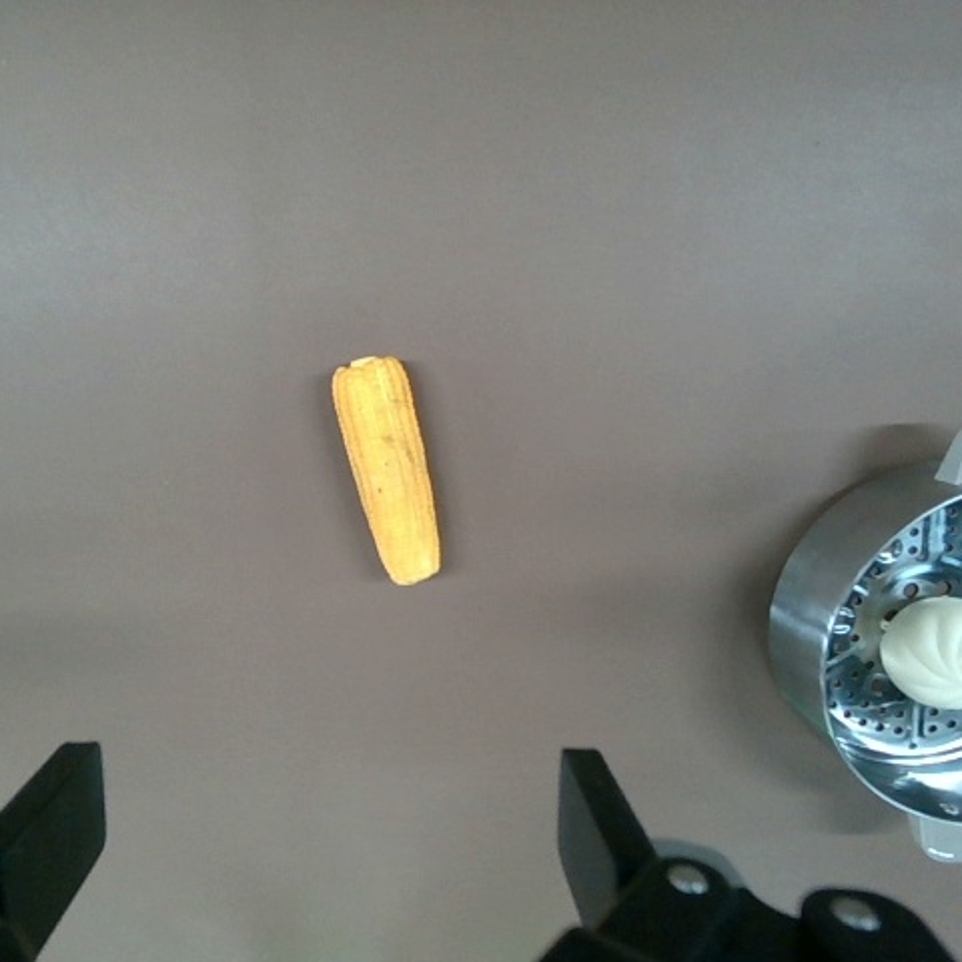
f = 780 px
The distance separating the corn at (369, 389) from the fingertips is 0.357 metres.
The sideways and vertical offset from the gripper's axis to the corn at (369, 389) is 0.001 metres to the right and 0.081 metres up.
